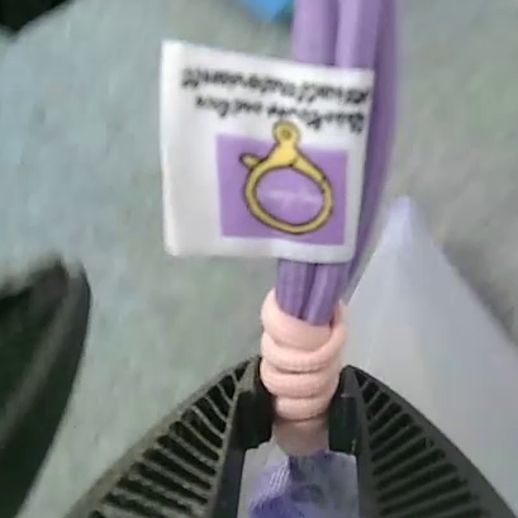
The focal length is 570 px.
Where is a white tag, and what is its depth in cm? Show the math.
Position in the image: (262, 134)
Edge pixels: (161, 147), (363, 159)
Apparent size = √((363 - 161)² + (159 - 147)²) = 202 px
Actual size ≈ 2.9 cm
Depth = focal length · actual size / apparent size = 570 · 2.9 / 202 = 8.2 cm
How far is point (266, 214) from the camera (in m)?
0.09
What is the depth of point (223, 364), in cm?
36.0
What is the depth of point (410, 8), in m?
0.49
